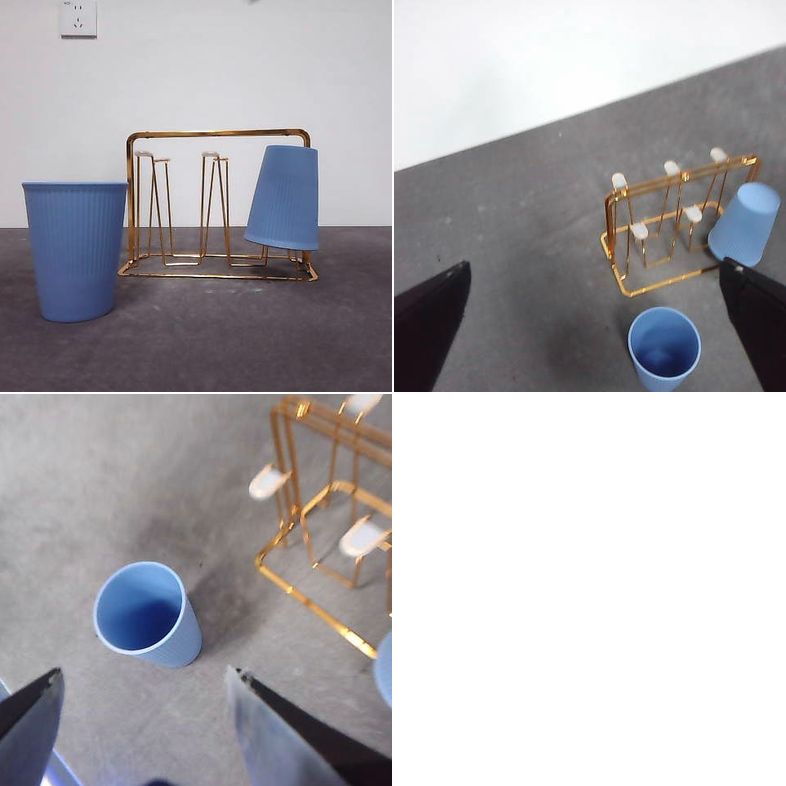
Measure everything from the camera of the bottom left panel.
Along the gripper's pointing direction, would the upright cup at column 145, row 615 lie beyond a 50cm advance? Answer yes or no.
No.

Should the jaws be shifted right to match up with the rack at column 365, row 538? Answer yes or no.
Yes.

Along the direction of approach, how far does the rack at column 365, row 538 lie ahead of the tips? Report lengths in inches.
Approximately 5.4in.

